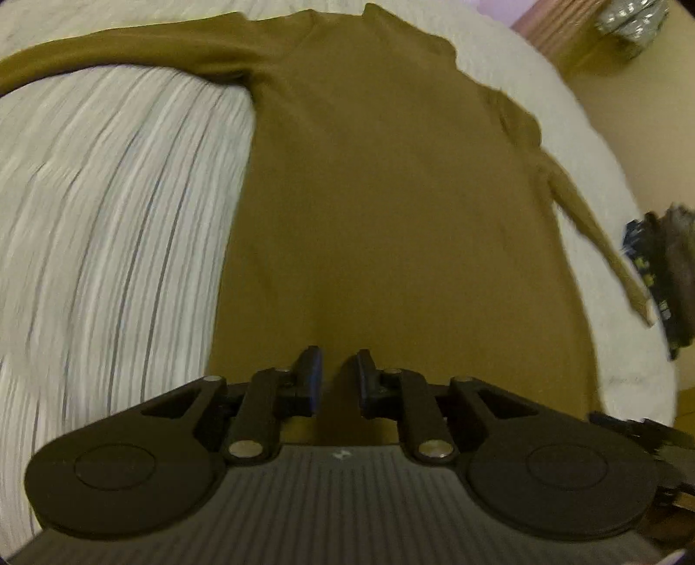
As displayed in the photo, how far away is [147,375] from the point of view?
110 millimetres

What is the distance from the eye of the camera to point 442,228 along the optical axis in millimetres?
215

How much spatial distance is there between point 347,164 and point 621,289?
1.485 feet

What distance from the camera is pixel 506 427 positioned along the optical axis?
6.4cm

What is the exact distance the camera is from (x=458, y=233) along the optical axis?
0.220 meters

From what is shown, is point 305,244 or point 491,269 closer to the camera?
point 305,244

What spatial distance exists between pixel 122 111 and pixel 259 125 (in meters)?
0.092

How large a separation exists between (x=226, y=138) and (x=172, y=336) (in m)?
0.119

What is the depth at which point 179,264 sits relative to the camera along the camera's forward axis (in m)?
0.131

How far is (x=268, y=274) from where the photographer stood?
0.498 ft

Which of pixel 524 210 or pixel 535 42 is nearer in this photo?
pixel 524 210

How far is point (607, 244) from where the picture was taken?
39.1cm

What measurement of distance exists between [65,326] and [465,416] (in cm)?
15.0

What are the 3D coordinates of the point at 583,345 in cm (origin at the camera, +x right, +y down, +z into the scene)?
(22.7, 5.5, 24.2)

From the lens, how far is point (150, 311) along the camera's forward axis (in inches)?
4.68

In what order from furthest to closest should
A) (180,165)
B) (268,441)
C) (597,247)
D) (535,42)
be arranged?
(535,42), (597,247), (180,165), (268,441)

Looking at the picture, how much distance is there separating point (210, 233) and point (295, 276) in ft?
0.151

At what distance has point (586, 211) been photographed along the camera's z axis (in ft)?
1.294

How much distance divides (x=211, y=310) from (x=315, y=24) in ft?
1.094

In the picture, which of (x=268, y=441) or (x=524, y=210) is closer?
(x=268, y=441)

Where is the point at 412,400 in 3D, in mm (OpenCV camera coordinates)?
(19, 30, 83)

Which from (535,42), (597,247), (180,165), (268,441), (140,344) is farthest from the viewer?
(535,42)

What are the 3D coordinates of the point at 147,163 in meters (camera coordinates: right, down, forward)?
(-0.102, -0.065, 0.140)
